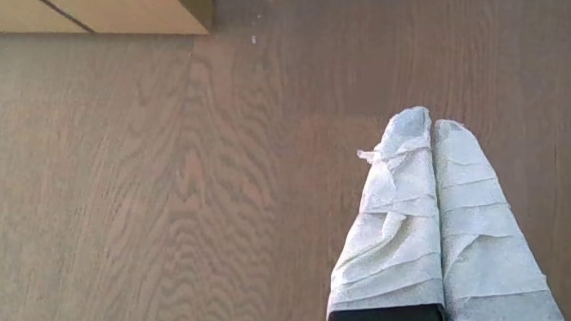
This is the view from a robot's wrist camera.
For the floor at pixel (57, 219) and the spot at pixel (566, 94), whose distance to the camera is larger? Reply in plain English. Between the floor at pixel (57, 219) and the spot at pixel (566, 94), the greater distance from the camera belongs to the floor at pixel (57, 219).
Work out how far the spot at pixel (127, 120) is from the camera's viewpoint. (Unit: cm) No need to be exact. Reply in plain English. From the lens, the spot at pixel (127, 120) is about 70 cm away.
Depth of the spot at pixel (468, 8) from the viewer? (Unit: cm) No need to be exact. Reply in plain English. The spot at pixel (468, 8) has a depth from the camera of 63 cm.
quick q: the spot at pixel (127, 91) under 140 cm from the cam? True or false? True
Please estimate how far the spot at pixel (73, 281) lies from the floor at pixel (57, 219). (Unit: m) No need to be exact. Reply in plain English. From the spot at pixel (73, 281) to the floor at pixel (57, 219) it is 0.08 m.
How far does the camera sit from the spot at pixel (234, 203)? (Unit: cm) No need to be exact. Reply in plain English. The distance from the camera to the spot at pixel (234, 203) is 65 cm.
